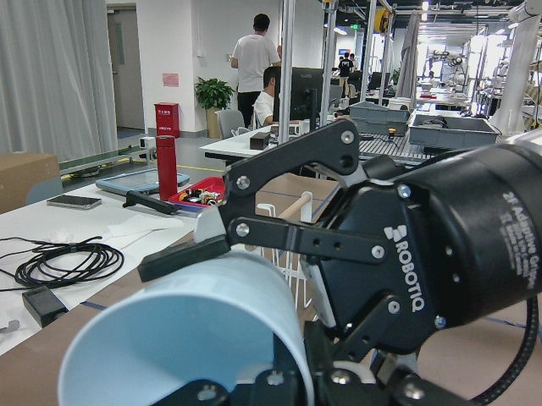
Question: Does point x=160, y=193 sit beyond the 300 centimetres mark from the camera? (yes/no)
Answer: no

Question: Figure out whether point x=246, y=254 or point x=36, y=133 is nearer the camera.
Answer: point x=246, y=254

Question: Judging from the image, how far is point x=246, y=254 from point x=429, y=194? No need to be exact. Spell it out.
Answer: eight centimetres

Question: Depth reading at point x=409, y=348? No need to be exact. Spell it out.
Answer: eighteen centimetres

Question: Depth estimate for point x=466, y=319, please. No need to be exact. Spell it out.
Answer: seventeen centimetres

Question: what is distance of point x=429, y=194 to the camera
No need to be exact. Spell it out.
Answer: sixteen centimetres

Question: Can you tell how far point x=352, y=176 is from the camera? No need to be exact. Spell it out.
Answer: seventeen centimetres

